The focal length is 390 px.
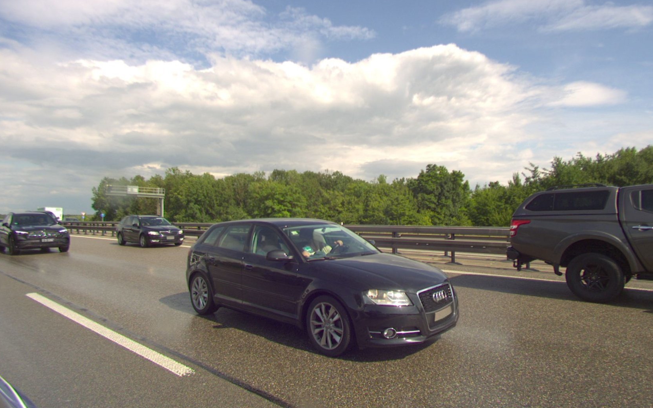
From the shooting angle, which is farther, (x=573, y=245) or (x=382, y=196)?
(x=382, y=196)

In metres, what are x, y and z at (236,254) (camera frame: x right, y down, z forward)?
(-1.19, 0.65, 5.25)

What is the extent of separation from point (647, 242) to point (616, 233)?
0.39 meters

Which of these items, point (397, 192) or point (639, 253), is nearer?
point (639, 253)

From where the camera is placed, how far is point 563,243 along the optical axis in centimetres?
666

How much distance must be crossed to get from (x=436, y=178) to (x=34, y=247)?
5894cm

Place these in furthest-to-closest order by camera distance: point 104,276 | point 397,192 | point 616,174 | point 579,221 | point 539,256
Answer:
point 397,192 → point 616,174 → point 104,276 → point 539,256 → point 579,221

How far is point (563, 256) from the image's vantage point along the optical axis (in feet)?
21.0

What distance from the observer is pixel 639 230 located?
5.80 meters

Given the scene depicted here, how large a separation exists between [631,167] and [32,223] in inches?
2295

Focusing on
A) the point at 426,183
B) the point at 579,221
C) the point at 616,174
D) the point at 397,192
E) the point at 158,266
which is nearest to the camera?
the point at 579,221

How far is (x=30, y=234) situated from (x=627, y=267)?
19042 mm

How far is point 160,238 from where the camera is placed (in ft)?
59.6

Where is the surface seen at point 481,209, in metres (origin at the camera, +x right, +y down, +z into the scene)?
(21.79, 0.76, 54.79)

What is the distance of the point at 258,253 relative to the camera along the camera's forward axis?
4.73 m

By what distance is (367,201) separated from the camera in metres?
68.5

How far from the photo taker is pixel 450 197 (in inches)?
2472

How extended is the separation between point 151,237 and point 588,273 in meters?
16.9

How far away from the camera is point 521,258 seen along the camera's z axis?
22.5 feet

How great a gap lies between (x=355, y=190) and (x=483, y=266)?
196ft

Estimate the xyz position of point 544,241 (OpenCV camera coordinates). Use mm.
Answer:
(3713, 615, 6605)

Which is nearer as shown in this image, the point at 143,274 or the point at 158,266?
the point at 143,274

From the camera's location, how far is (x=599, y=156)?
5627 centimetres
